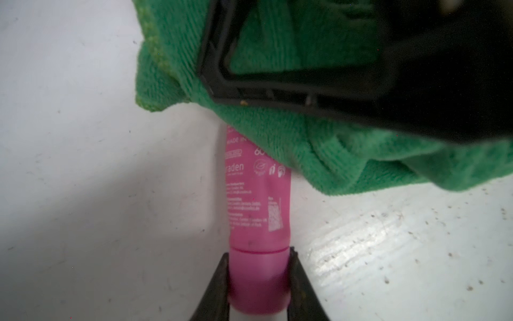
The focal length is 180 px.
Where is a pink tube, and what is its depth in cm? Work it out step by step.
Position in the image: (257, 176)
Edge pixels: (229, 221), (289, 219)
Size in the image = √((289 − 229)² + (221 − 219)²) = 60 px
Physical size ≈ 2.8 cm
Distance from the camera = focal length × physical size / size in the image = 180 × 2.8 / 60 = 8.4 cm
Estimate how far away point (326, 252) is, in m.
0.095
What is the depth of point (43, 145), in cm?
10.8
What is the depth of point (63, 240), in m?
0.101
